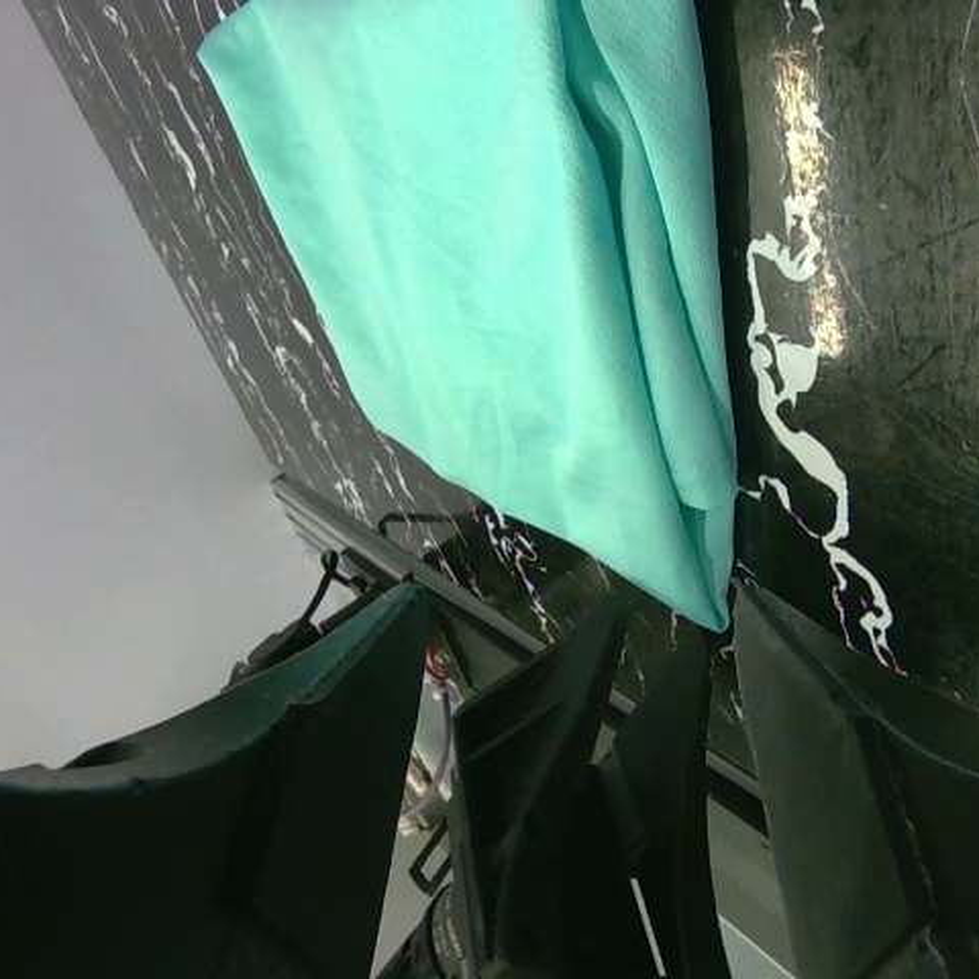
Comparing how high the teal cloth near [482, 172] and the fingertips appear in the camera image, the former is higher.
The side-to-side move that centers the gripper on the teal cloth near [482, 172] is 2.7 centimetres left.
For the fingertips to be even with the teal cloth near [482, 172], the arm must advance 12.9 centimetres.
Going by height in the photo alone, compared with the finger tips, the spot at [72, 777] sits lower.
